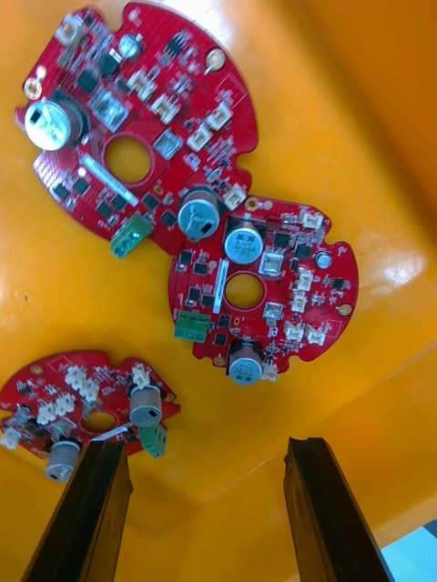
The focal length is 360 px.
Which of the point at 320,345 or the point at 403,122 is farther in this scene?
the point at 320,345

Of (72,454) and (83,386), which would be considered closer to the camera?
(83,386)

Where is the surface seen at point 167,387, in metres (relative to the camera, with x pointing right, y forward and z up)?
(-0.023, 0.193, -0.057)

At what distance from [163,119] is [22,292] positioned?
10.6 centimetres

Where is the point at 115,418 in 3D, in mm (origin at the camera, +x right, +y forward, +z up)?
(-53, 200, -77)

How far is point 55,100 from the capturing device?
0.127 m

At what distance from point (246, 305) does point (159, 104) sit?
0.324 ft

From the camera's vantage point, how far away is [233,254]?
150mm

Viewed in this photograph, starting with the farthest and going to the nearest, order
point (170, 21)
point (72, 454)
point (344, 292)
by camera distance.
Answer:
point (72, 454) → point (344, 292) → point (170, 21)

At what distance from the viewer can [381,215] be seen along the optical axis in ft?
0.559

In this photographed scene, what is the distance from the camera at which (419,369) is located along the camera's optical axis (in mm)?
206

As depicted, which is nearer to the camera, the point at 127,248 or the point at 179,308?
the point at 127,248

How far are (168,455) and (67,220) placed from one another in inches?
6.15

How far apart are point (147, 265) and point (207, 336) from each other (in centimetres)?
4.8

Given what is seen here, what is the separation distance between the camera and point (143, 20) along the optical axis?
0.122m

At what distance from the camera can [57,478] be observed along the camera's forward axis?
0.192 m

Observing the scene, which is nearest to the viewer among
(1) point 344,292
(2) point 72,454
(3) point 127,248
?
(3) point 127,248

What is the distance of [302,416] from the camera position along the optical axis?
0.728 ft

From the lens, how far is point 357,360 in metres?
0.207

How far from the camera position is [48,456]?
0.207m

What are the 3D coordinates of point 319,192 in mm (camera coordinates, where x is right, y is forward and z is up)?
(50, 163, 41)

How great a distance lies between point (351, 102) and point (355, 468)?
0.605ft

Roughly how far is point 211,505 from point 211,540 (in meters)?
0.021
